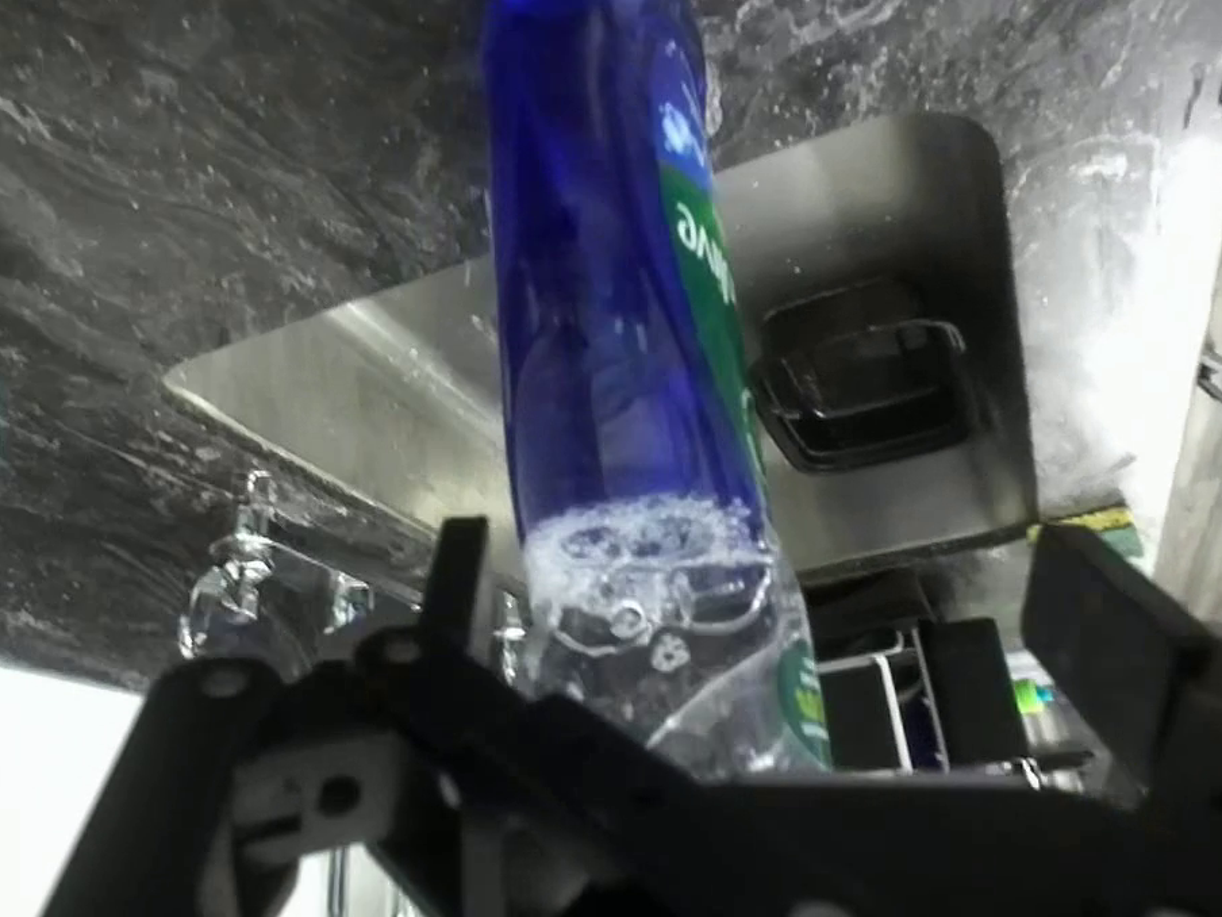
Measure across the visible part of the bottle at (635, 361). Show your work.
Real size ≈ 5.5 cm
Edges: (501, 386), (738, 343)
Apparent size = √((738 − 501)² + (386 − 343)²) = 241 px
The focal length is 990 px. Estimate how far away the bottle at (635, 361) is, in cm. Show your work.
Depth = focal length × real size / apparent size = 990 × 5.5 / 241 = 22.6 cm
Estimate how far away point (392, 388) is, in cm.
69.6
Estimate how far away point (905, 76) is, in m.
0.329
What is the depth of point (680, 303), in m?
0.216
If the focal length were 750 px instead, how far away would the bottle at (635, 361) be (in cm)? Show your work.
Depth = focal length × real size / apparent size = 750 × 5.5 / 241 = 17.1 cm
